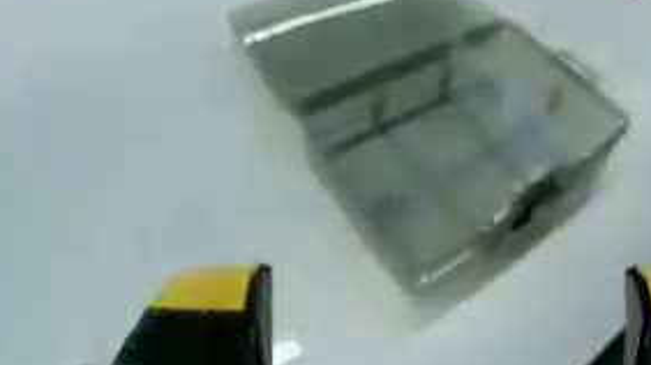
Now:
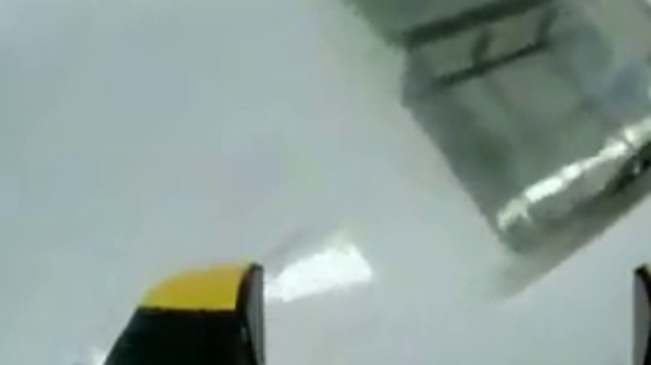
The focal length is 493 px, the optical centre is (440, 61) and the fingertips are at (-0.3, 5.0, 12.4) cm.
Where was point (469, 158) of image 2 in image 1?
[370, 214]
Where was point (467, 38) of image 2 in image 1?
[360, 102]
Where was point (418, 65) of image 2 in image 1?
[315, 132]
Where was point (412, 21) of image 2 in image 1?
[313, 89]
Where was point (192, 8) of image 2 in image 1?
[126, 88]
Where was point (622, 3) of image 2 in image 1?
[518, 50]
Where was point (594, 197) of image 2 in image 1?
[493, 239]
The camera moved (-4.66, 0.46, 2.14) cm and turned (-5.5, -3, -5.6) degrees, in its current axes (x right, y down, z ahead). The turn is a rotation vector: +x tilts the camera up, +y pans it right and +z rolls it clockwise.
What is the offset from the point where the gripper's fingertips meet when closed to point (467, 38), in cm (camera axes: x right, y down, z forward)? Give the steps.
Same point in image 1: (360, 102)
Lens distortion: small
Without the rotation = (360, 102) rotated by (5.5, 3, 5.6) degrees = (385, 48)
Disparity in x = 385 − 467 = -82 px
Pixels from centre = 385 − 440 = -55 px
Depth = (focal length × move right − pixels from centre × move ahead) ÷ disparity = (493 × (-4.66) − (-55) × 2.14) ÷ (-82) = (-2297.38 − (-117.7)) ÷ (-82) = -2179.68 ÷ (-82) = 26.6 cm
Right of the camera = (x − centre x) × depth ÷ focal length = (467 − 440) × 26.6 ÷ 493 = 1.5 cm
Down from the camera = (y − centre y) × depth ÷ focal length = (38 − 61) × 26.6 ÷ 493 = -1.2 cm
Offset = (right, down, depth) − fingertips = (1.5, -1.2, 26.6) − (-0.3, 5.0, 12.4) = (1.8, -6.2, 14.2) cm
Would the fingertips close on that exact spot? no
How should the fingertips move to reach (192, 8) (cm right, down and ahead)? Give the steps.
Same point in image 1: (126, 88)
Lens distortion: too large to triangulate
Depth ≈ 28.9 cm
Right of the camera ≈ -16.0 cm
Down from the camera ≈ -3.5 cm
Offset = (right, down, depth) − fingertips = (-16.0, -3.5, 28.9) − (-0.3, 5.0, 12.4) = (-15.7, -8.5, 16.5) cm
Would the fingertips close on that exact spot? no
